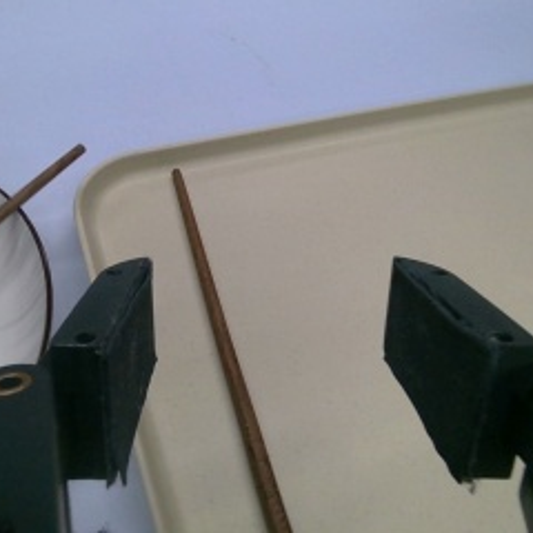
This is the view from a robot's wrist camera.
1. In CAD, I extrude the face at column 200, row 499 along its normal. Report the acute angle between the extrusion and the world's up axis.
1°
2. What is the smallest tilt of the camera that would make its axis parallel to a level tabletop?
52°
